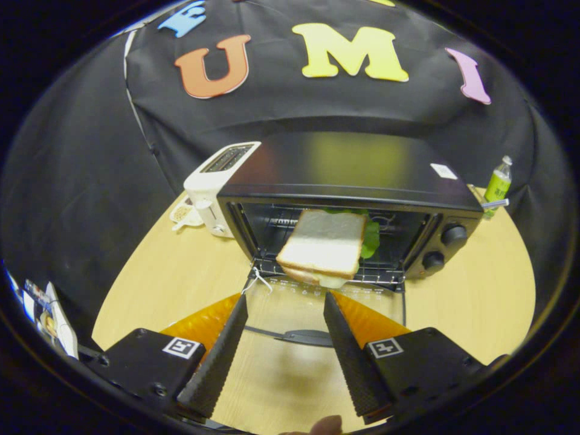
As the crow flies, the white slot toaster at <210, 188> to the black toaster oven at <350, 164> is 9 in.
The segment joining the small cup at <184, 215> and the handle at <307, 336> has a length of 18 in.
The distance between the lens and the small cup at <184, 215> is 19 in.
